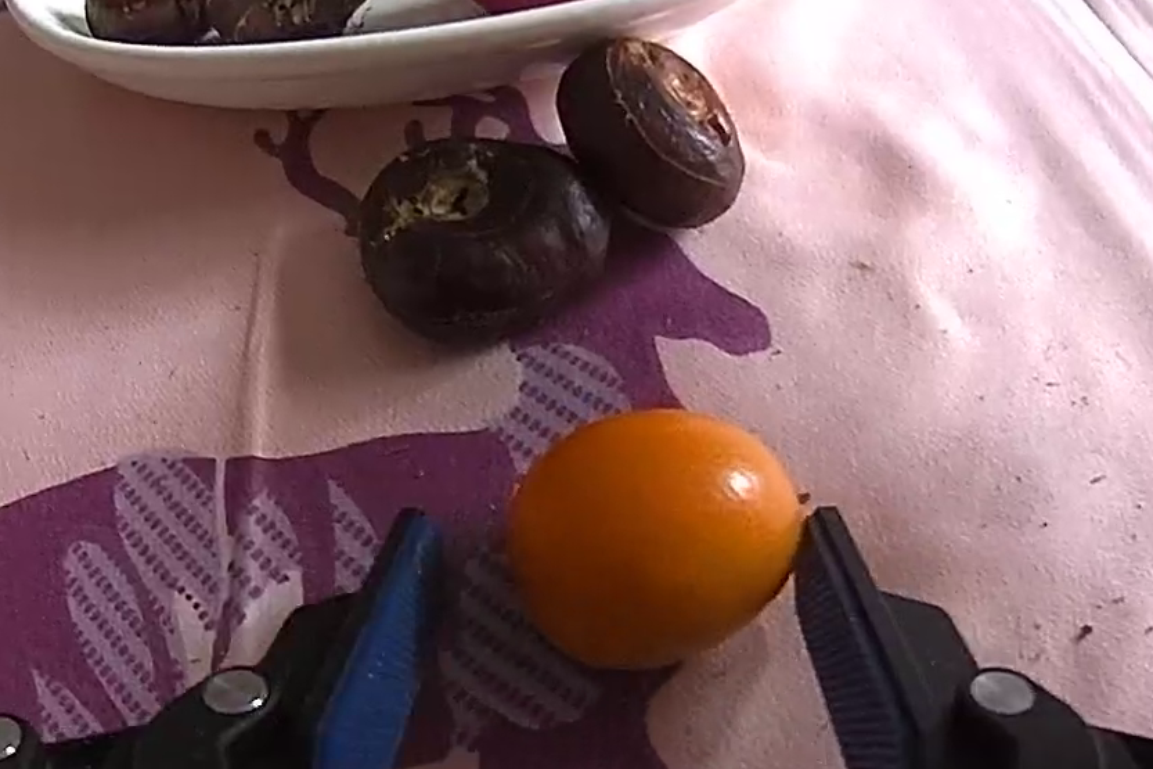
> If a waterline drawn on the image rose steadily from its bottom edge, which of the orange at (655, 529) or the dark brown wrinkled fruit at (478, 236) would it reach last?
the dark brown wrinkled fruit
> If the wrist camera were rolled a full turn about its viewing axis before the shot, which side of the dark brown wrinkled fruit at (478, 236) would the orange at (655, 529) appear on, left or right?
right
> To swap the orange at (655, 529) and the dark brown wrinkled fruit at (478, 236), which way should someone at the camera slide the dark brown wrinkled fruit at (478, 236), right or left?
right
